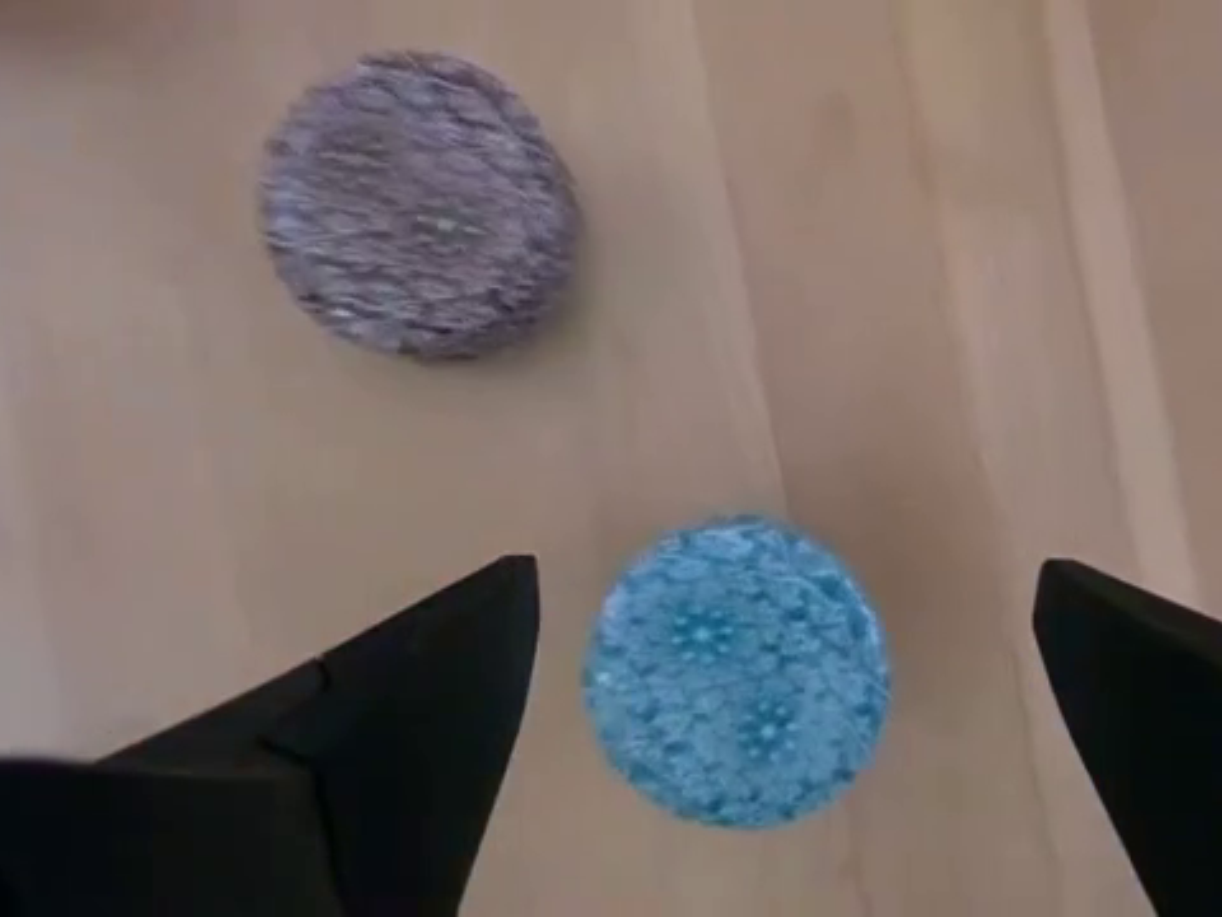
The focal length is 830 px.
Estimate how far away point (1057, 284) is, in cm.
20.0
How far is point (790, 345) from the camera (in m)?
0.202
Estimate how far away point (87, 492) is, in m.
0.208
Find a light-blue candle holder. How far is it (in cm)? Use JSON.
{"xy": [737, 668], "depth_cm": 16.2}
